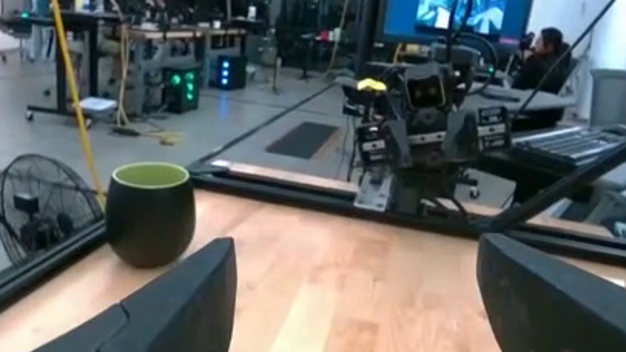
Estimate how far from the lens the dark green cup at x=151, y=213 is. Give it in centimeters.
53.9 cm
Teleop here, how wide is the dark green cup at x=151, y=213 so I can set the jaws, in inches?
3.7 in
